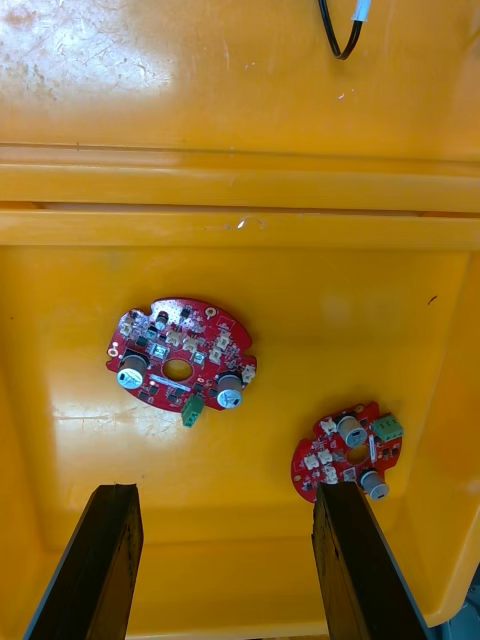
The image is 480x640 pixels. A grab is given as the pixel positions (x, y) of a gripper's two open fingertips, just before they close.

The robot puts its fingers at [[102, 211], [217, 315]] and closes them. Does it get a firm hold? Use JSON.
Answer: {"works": false, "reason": "finger_hits_object"}

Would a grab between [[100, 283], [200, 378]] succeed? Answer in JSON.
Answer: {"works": false, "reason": "finger_hits_object"}

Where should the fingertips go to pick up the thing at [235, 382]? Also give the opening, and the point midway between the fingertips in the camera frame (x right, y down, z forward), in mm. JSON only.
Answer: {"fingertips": [[151, 288], [259, 371]], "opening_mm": 90, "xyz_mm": [-14, 14, 250]}

